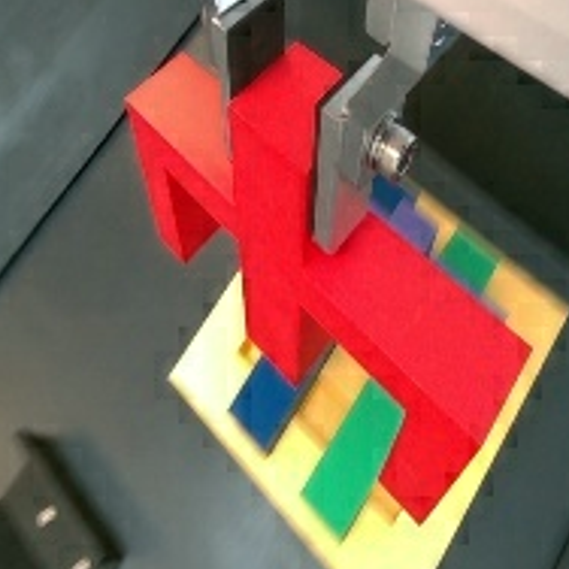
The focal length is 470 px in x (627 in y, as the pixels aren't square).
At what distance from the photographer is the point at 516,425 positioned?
411mm

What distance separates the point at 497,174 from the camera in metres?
0.44

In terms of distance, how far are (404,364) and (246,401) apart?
0.24 meters

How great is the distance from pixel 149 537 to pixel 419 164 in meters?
0.37

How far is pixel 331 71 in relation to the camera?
141 mm

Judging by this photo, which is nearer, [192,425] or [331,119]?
[331,119]

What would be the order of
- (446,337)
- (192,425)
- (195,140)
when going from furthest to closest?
1. (192,425)
2. (195,140)
3. (446,337)

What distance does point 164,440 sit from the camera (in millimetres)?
441

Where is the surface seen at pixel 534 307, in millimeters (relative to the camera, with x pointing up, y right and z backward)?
(-13, 198, -380)

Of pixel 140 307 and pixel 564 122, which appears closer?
pixel 564 122

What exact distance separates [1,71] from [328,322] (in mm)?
482

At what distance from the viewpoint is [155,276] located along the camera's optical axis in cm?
48.5

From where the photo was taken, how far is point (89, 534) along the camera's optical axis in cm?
38.1

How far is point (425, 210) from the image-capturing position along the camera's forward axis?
0.43 m

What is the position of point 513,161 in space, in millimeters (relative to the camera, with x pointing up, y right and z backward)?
(81, 200, -419)

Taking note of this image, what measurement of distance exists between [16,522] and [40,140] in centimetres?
29.4

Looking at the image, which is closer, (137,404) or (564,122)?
(564,122)

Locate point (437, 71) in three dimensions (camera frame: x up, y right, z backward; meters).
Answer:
(0.143, 0.136, -0.423)

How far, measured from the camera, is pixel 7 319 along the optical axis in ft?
1.61

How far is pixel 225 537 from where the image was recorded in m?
0.41

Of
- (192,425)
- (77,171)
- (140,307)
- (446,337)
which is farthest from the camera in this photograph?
(77,171)

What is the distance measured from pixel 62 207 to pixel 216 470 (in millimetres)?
284

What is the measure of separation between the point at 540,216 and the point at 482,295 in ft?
0.33
